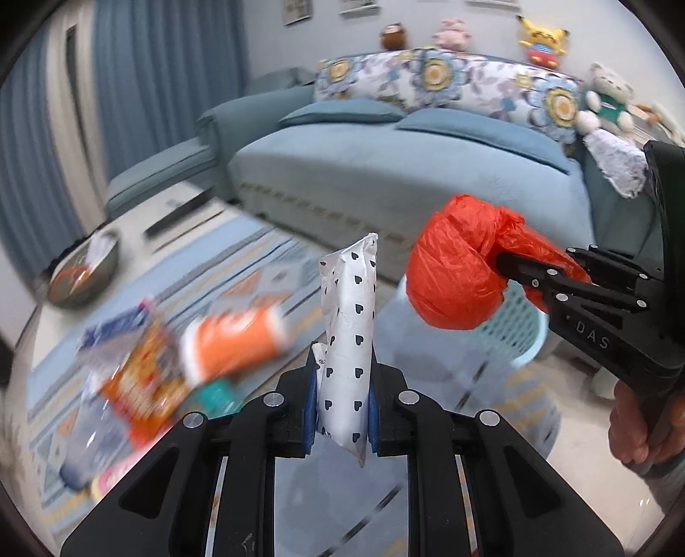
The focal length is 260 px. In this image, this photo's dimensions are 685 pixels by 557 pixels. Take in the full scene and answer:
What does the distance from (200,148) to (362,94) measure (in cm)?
95.0

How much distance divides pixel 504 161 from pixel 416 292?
71.8cm

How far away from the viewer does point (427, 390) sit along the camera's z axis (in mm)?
239

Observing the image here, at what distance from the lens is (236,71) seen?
1749 mm

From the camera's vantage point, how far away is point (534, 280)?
4.88 inches

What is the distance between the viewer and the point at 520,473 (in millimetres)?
42

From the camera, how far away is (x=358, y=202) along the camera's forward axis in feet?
2.58

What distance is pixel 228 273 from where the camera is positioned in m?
0.40

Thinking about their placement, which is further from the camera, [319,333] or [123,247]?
[123,247]

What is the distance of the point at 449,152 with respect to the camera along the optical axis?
0.68 meters

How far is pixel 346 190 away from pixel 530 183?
546 mm

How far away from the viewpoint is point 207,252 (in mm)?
456

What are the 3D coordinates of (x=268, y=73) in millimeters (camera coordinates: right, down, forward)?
(-626, -1779, 1643)

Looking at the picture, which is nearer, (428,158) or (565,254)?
(565,254)

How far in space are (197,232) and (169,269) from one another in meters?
0.13

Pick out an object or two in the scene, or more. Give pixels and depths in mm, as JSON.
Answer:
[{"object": "orange tube", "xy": [233, 339], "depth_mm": 247}, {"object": "rug", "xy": [275, 257], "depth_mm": 420}, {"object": "heart-print wrapper", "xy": [349, 339], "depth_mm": 96}, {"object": "snack packet", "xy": [145, 377], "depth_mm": 192}]

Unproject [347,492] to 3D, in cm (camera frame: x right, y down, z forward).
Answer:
(0.4, 17.7, 17.2)

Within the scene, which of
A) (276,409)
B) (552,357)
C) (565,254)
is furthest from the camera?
(552,357)
